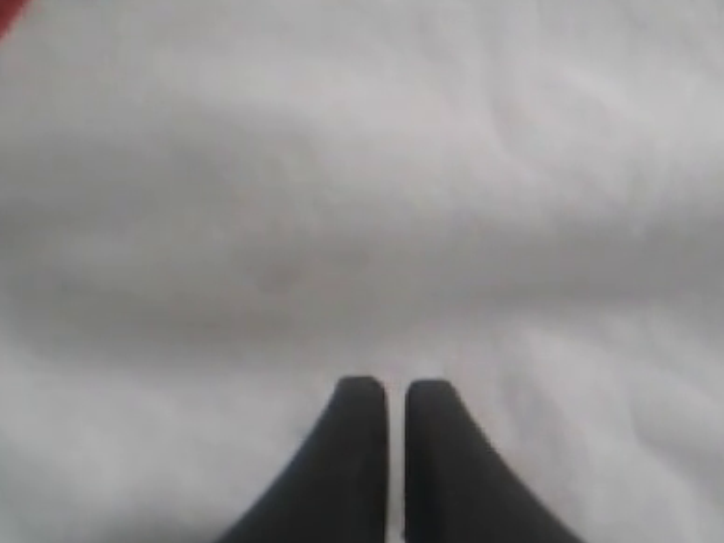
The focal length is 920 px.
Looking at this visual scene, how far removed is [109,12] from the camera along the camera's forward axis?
13.0cm

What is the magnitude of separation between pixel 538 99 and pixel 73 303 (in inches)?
3.07

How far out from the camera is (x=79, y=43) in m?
0.129

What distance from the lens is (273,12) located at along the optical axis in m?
0.138

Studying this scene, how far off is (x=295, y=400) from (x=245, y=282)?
0.019 meters

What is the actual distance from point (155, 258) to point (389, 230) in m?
0.035

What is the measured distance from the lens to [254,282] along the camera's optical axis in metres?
0.136

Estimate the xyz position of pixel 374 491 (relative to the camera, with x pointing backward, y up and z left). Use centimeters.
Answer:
(-9.5, -2.3, -0.1)

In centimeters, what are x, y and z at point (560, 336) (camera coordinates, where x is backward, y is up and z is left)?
(-14.8, -1.1, -3.2)

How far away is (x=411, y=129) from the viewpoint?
14.3cm

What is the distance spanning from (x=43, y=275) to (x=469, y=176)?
0.064 meters

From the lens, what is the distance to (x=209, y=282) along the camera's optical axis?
13.4cm

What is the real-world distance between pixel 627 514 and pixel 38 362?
93 mm

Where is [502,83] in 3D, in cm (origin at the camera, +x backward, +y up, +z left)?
(-14.7, 3.0, -2.3)

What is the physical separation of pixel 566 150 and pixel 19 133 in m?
0.083

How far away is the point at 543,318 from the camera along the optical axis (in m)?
0.147

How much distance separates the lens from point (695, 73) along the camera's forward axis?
155mm

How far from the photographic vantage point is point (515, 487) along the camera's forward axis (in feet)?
0.290
